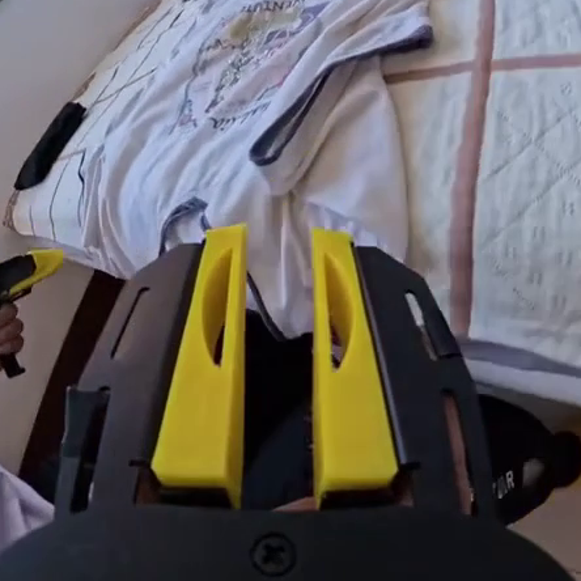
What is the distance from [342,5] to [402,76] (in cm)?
13.1

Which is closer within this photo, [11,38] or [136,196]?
[136,196]

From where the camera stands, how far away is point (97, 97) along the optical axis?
78.8 cm

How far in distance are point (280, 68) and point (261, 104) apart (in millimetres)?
45

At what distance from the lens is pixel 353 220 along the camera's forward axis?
0.204 meters

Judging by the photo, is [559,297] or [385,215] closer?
[559,297]

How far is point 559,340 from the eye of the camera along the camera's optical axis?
0.161 meters

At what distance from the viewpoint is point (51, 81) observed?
1010mm

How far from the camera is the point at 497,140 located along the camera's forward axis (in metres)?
0.168

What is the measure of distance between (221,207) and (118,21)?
4.727ft

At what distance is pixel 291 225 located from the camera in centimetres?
24.0

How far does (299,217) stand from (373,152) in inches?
2.55

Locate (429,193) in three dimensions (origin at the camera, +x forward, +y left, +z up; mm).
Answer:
(187, -76, 52)

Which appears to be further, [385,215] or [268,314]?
[268,314]

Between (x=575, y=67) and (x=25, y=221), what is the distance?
103.8 centimetres

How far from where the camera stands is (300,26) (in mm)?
330

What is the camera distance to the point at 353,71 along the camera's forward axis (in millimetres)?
229

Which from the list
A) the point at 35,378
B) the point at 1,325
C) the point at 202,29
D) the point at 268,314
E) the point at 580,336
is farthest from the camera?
the point at 35,378

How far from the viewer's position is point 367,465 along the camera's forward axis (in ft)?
0.203

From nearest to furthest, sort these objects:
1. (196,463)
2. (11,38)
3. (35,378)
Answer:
(196,463) < (11,38) < (35,378)

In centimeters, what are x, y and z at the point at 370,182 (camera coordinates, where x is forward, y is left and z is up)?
(20.0, -4.6, 6.1)

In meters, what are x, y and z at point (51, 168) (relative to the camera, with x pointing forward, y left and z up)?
(0.707, 0.549, 0.278)

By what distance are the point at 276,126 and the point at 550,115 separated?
0.164 metres
